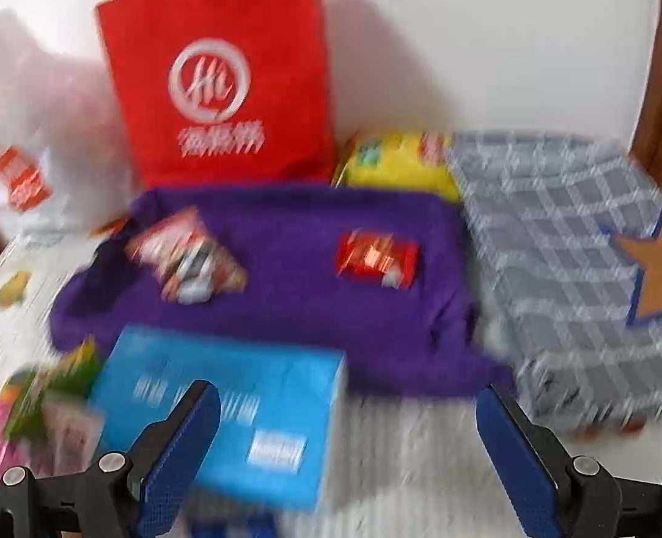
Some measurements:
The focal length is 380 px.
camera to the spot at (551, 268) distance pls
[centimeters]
That's 27.8 centimeters.

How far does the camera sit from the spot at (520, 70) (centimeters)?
I'd say 39.1 centimeters.

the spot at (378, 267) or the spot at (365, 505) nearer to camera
The spot at (365, 505), by the look of it.

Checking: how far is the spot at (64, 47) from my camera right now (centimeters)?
37.4 centimeters, roughly.

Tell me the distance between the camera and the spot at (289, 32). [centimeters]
28.1 centimeters.

